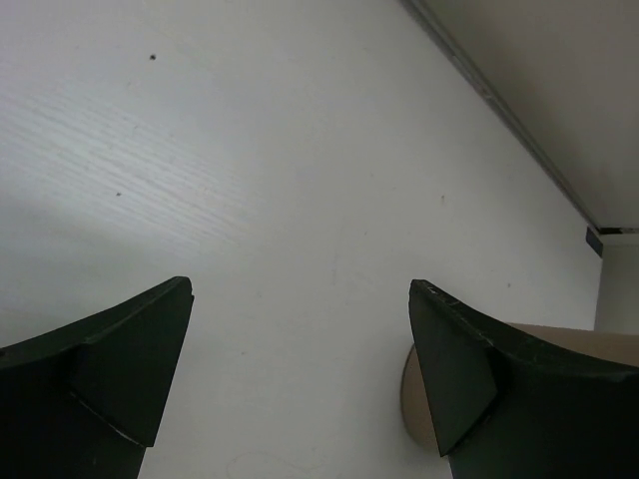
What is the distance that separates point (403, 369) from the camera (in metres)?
0.44

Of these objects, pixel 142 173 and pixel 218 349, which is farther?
pixel 218 349

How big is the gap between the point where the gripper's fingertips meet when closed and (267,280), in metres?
0.18

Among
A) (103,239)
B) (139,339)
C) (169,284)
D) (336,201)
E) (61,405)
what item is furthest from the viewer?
(336,201)

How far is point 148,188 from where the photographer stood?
10.70 inches

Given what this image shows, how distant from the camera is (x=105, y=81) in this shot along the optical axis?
0.838 feet

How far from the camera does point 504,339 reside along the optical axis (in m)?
0.09

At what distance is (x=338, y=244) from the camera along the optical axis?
378mm

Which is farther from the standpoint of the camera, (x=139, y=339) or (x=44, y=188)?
(x=44, y=188)

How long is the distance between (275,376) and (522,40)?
501 mm

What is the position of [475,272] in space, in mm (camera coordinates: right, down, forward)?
(221, 40, 526)

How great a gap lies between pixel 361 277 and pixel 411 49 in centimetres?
27.0

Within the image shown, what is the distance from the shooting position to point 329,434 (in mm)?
371

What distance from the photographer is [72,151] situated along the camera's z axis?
244mm

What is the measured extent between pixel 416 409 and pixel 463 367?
357 millimetres

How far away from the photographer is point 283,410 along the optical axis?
33.9cm

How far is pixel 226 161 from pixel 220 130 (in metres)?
0.02

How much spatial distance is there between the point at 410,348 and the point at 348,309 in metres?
0.11

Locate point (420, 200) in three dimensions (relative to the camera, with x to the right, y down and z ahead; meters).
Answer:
(0.126, -0.050, 0.455)

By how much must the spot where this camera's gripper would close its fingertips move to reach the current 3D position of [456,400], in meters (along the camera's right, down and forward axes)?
(0.042, 0.023, -0.050)

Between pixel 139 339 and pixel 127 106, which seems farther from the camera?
pixel 127 106

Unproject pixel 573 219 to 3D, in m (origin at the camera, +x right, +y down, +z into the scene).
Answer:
(0.500, -0.046, 0.742)

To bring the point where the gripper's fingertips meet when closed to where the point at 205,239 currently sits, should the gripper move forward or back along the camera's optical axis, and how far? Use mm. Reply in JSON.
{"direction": "forward", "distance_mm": 148}

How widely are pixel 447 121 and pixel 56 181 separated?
16.79 inches

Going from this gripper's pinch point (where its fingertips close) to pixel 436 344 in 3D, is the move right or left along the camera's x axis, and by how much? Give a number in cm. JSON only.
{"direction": "right", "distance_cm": 4.2}

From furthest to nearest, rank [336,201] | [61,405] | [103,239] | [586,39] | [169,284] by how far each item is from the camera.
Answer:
[586,39] > [336,201] > [103,239] > [169,284] > [61,405]

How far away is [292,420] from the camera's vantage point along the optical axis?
1.131 feet
